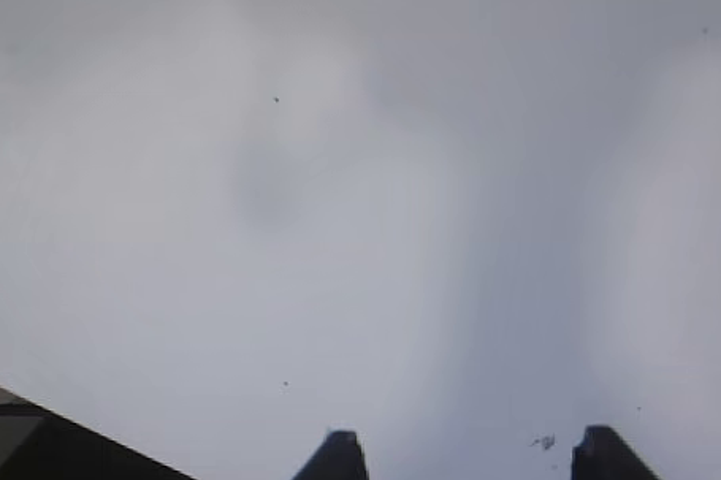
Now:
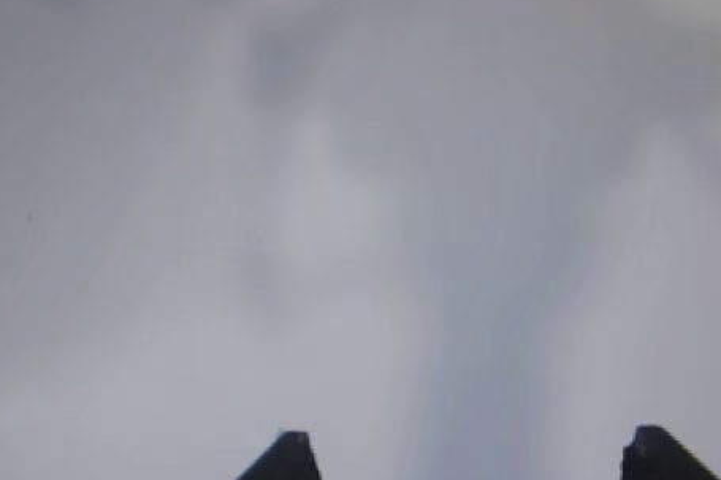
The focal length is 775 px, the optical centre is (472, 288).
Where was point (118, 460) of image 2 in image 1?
[130, 300]
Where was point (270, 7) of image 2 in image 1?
out of view
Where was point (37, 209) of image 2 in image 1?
[14, 18]
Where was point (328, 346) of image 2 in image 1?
[350, 172]
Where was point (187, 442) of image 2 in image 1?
[202, 281]
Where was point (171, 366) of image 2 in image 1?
[178, 197]
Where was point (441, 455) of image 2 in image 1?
[479, 293]
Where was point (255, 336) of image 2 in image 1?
[268, 162]
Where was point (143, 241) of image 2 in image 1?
[134, 52]
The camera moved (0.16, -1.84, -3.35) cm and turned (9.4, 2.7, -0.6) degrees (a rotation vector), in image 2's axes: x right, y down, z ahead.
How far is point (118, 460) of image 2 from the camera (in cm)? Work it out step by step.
In image 1: (130, 300)
Lens distortion: small
With the camera's turn undone = (130, 300) rotated by (-9.4, -2.7, 0.6) degrees = (79, 426)
Parallax in x = 79 − 118 = -39 px
Pixels from centre = 79 − 472 = -393 px
Depth = (focal length × move right − pixels from centre × move ahead) / parallax = (775 × 0.16 − (-393) × (-3.35)) / (-39) = (124 − 1316.55) / (-39) = -1192.55 / (-39) = 30.6 cm
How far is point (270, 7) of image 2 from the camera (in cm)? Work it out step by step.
In image 1: out of view, so can't triangulate
Depth by eye ≈ 28.2 cm
